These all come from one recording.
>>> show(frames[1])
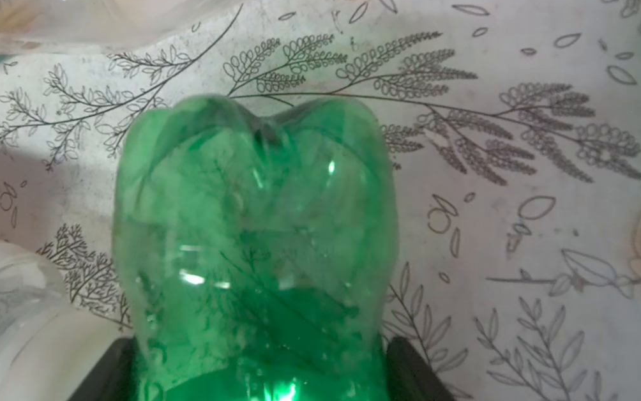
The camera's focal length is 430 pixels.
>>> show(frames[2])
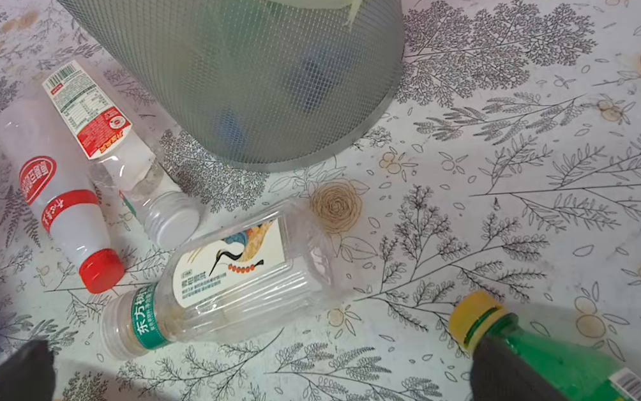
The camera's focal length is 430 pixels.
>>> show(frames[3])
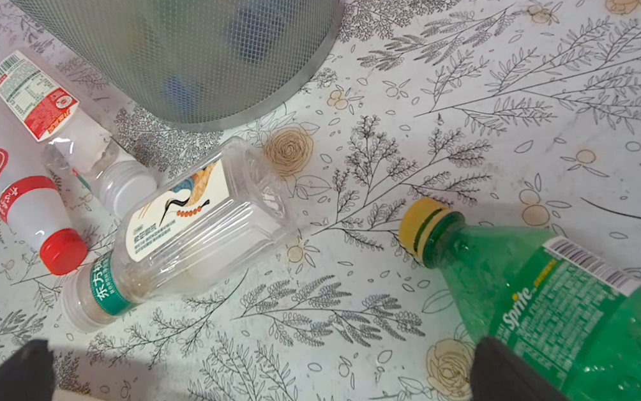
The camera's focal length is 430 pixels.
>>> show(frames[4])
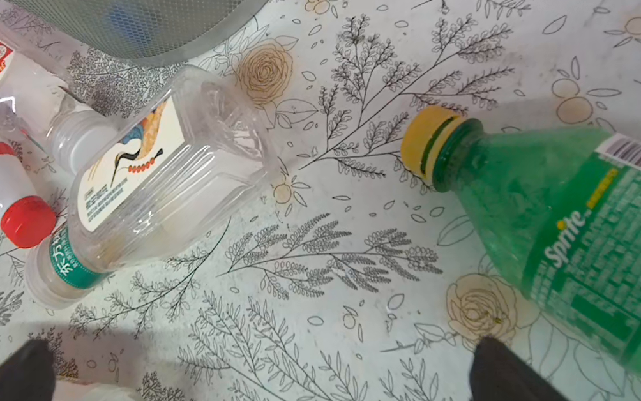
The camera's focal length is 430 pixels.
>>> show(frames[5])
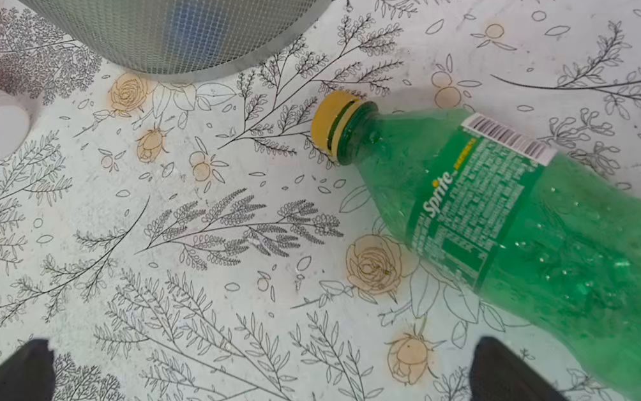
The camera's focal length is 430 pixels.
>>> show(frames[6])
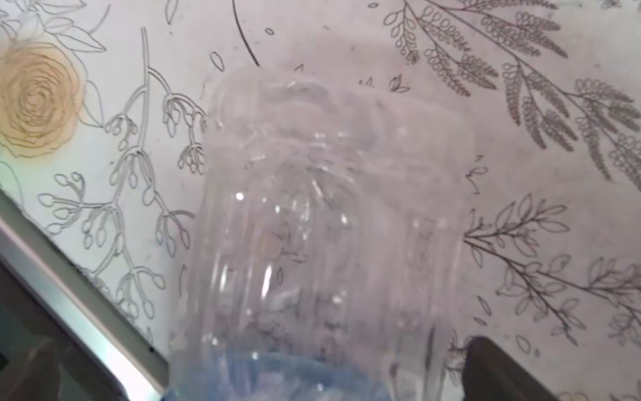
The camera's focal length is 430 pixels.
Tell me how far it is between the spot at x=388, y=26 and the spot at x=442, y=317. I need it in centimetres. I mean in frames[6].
8

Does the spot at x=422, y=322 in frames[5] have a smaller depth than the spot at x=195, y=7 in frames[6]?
no

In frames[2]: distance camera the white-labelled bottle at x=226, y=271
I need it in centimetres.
26

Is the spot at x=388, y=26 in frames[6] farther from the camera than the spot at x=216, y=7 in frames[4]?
no

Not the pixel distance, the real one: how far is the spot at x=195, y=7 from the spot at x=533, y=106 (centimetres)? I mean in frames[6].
11

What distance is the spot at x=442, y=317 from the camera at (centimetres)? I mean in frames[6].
14

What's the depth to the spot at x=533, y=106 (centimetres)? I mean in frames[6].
14

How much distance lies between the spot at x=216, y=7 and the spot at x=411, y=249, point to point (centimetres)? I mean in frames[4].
17

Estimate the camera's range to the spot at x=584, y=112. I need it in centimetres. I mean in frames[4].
20

